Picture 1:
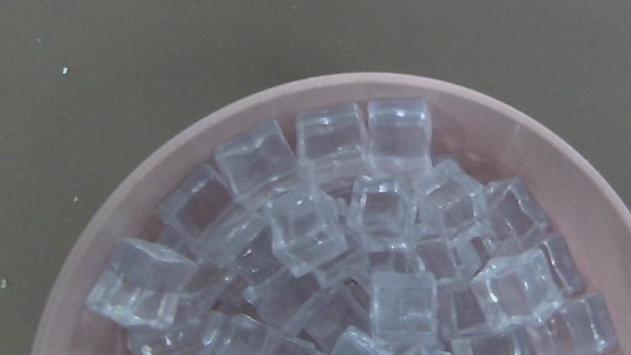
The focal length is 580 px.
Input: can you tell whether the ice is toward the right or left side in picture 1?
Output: left
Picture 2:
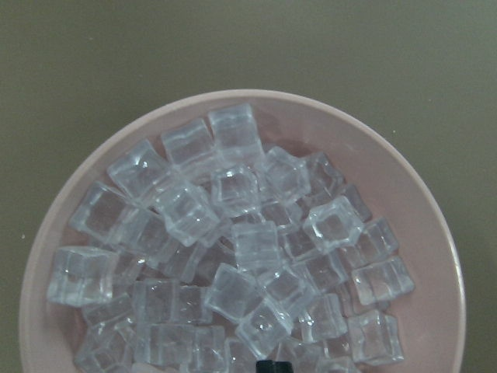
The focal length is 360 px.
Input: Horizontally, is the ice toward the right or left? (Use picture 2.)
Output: right
